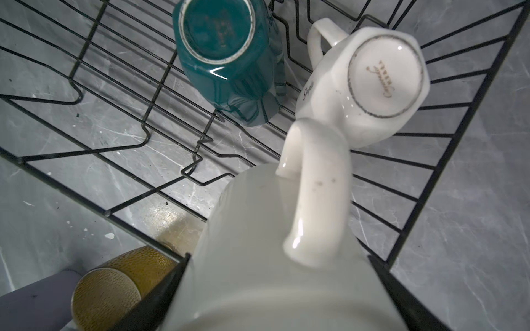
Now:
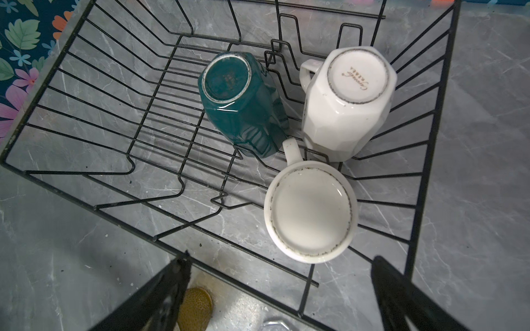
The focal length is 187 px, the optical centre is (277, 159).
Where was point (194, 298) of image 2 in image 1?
[156, 258]
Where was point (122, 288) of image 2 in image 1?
[74, 232]
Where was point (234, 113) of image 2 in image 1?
[222, 80]
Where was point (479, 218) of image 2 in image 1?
[437, 224]
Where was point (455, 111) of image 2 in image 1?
[456, 119]
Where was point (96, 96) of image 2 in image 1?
out of view
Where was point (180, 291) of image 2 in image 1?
on the gripper
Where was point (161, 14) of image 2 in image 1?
out of view
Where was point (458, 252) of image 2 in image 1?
[409, 249]
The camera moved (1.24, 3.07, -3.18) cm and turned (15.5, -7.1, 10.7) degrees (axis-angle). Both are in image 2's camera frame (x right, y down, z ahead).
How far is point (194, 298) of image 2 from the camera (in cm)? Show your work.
In image 1: (156, 258)
Lens distortion: small, but non-square pixels can throw off triangulation
Estimated depth ≈ 23.1 cm
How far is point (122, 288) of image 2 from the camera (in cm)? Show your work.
In image 1: (74, 232)
Lens distortion: small, but non-square pixels can throw off triangulation
Estimated depth ≈ 28.7 cm
